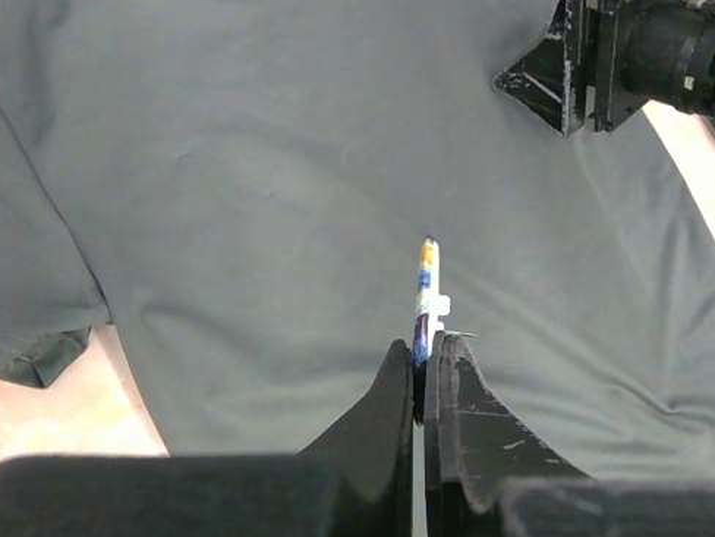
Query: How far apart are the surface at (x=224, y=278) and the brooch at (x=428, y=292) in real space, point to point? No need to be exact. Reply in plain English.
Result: approx 0.25 metres
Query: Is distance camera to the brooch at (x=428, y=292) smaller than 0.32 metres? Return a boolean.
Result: true
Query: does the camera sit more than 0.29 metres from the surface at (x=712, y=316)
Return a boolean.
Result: true
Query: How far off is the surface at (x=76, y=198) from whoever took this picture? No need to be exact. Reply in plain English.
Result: Close to 0.35 metres.
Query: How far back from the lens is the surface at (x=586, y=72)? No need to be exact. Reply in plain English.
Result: Depth: 0.36 metres.
